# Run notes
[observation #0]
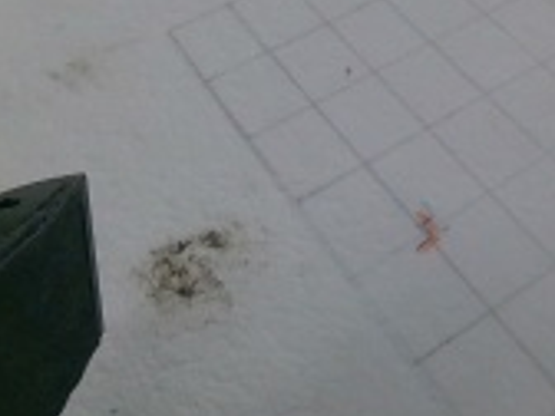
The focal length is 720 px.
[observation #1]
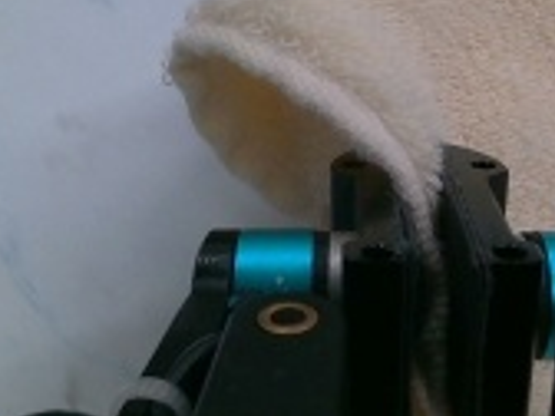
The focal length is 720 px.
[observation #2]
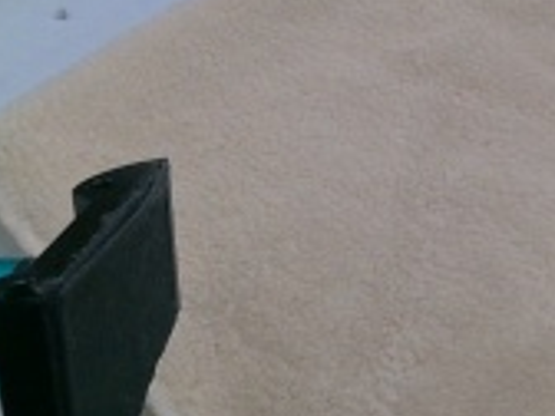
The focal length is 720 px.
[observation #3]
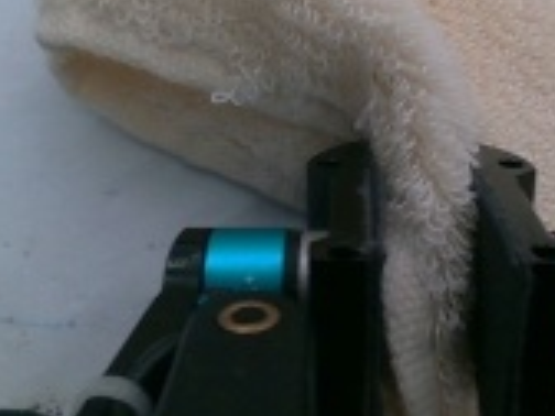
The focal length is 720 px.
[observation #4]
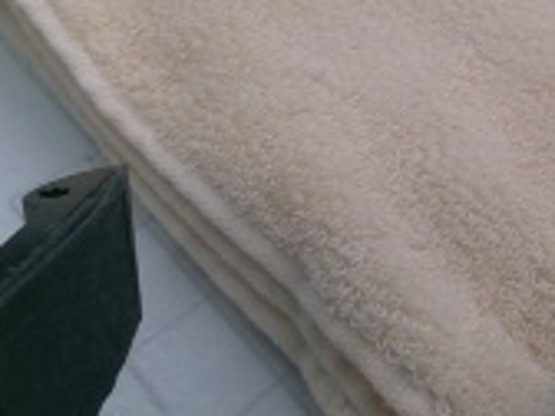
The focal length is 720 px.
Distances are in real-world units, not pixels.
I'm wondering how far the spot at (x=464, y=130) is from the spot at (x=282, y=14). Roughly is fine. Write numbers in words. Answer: Five centimetres.
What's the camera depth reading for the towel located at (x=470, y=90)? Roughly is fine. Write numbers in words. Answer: Fifteen centimetres.
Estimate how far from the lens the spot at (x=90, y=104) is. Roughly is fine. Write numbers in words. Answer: Fifteen centimetres.
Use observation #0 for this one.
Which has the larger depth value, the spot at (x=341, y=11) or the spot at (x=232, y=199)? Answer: The spot at (x=341, y=11).
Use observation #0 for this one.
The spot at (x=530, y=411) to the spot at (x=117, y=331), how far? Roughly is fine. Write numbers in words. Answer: Nine centimetres.
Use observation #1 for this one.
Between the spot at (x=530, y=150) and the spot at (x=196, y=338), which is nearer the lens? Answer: The spot at (x=196, y=338).
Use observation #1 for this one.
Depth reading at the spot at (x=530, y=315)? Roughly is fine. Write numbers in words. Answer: Eight centimetres.
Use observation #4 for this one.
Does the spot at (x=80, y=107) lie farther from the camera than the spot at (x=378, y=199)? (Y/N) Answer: Y.
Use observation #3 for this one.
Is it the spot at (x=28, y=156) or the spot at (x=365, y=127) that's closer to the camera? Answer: The spot at (x=365, y=127).
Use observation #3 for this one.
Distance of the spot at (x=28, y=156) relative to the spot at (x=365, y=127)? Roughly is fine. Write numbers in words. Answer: Six centimetres.
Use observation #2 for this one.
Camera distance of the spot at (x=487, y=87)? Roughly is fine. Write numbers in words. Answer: Twenty-four centimetres.
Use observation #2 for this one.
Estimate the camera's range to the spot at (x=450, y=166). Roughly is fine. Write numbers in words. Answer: Twenty-three centimetres.
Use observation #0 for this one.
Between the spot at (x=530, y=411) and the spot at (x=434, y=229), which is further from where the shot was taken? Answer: The spot at (x=434, y=229).
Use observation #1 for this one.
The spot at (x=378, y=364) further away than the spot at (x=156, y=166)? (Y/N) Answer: N.
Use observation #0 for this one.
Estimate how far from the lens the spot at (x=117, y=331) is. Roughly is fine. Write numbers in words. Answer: Sixteen centimetres.
